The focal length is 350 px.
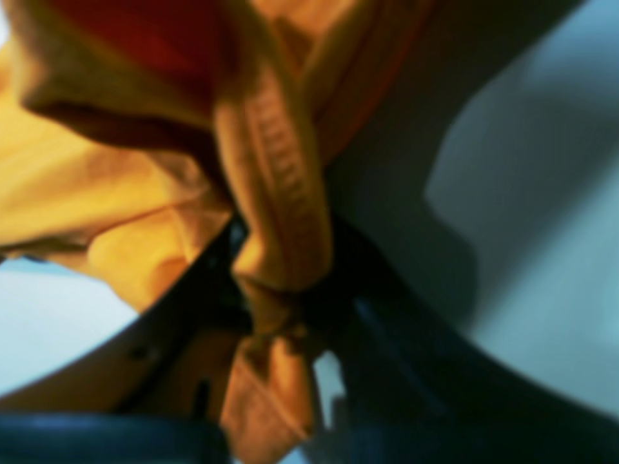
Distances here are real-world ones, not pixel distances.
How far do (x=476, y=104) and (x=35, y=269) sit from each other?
10.88 inches

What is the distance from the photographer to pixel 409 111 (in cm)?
10.6

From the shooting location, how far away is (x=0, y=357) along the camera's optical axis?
0.891 feet

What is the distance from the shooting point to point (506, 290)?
0.10 meters

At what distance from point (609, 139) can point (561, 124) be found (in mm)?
10

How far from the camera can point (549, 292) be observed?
0.09m

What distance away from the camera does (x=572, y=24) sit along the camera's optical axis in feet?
0.29

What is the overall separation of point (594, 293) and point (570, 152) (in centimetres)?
3.4

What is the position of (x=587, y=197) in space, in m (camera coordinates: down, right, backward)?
(-0.008, 0.065, -0.086)

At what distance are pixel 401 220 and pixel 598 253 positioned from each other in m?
0.05

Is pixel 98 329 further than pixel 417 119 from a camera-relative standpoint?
Yes

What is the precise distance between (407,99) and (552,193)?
0.04 meters

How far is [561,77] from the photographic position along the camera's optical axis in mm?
88

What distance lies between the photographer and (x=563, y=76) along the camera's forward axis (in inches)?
3.47

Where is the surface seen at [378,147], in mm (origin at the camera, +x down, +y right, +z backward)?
(-26, 21, -108)

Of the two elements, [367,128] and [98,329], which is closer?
[367,128]

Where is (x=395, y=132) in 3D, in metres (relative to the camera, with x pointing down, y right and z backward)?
(-0.030, 0.026, -0.108)

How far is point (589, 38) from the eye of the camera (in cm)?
8.6

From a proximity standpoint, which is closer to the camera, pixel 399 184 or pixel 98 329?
pixel 399 184

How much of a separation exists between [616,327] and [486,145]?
52 mm

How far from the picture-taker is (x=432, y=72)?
103 mm
